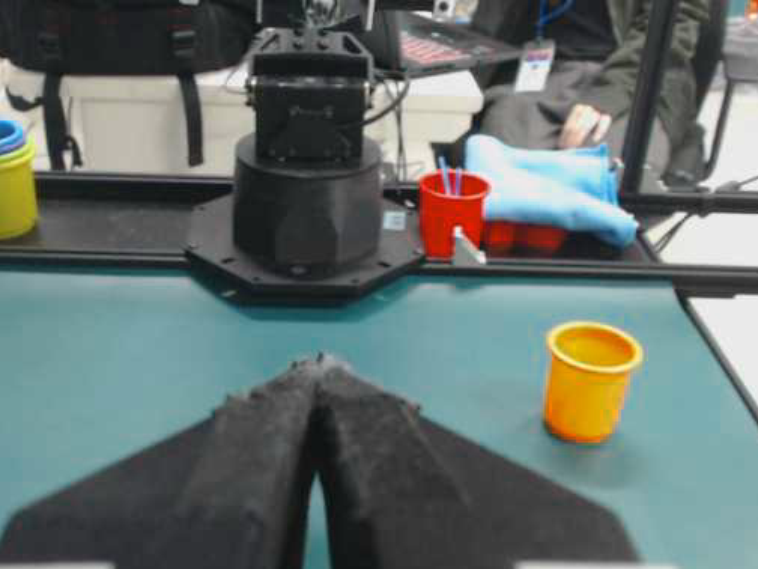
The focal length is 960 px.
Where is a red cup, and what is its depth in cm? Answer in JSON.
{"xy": [454, 212], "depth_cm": 80.5}
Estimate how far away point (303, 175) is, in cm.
71.6
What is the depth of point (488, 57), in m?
1.875
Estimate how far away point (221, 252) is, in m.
0.782
